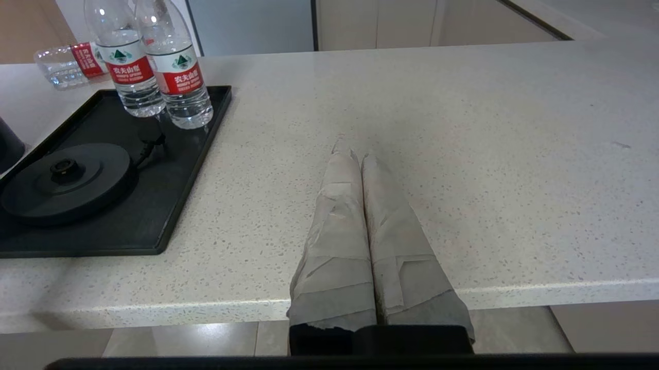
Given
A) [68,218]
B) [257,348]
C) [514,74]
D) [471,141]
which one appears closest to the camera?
[68,218]

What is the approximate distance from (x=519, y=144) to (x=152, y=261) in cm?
45.6

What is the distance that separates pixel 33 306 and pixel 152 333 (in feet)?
3.223

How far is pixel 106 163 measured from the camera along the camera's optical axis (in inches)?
16.51

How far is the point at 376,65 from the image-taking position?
0.622 metres

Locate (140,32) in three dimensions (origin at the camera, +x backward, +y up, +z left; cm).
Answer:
(-42.2, 20.0, 24.3)

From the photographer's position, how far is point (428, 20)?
66.32 inches

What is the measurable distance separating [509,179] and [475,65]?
311 millimetres

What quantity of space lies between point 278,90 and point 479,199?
0.372 m

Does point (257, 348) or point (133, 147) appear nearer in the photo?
point (133, 147)

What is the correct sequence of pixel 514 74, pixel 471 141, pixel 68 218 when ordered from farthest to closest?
1. pixel 514 74
2. pixel 471 141
3. pixel 68 218

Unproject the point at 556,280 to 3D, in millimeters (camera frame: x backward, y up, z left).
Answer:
(-290, -84, -203)

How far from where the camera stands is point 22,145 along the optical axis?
47.2cm

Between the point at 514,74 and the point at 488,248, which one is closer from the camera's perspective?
the point at 488,248

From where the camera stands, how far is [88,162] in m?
0.420

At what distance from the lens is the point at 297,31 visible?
160.8 cm

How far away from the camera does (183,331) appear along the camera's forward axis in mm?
1133

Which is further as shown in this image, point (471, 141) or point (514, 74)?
point (514, 74)

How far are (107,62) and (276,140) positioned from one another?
0.274 metres

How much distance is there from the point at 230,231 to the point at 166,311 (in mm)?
95

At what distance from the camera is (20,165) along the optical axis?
432 millimetres

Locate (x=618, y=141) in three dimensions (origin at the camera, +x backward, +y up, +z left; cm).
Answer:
(-42.1, 5.8, -37.5)

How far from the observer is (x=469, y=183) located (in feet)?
1.249
